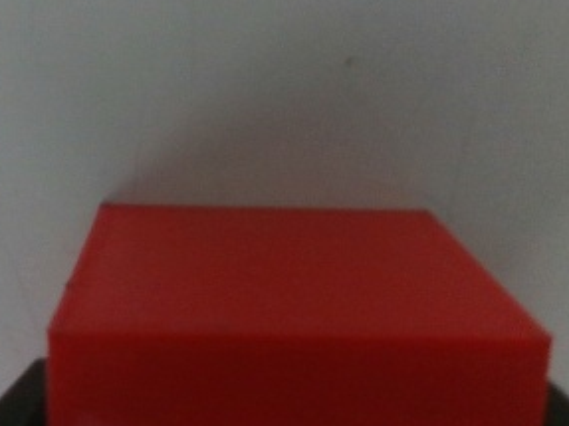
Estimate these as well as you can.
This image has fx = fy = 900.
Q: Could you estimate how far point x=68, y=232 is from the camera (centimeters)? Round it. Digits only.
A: 13
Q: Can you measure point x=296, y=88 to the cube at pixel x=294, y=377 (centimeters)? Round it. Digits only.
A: 5
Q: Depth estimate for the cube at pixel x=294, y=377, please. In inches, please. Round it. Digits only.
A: 4
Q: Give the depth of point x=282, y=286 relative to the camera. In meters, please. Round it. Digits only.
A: 0.11
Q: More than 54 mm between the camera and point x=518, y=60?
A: yes
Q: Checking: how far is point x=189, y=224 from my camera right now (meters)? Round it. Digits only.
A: 0.13
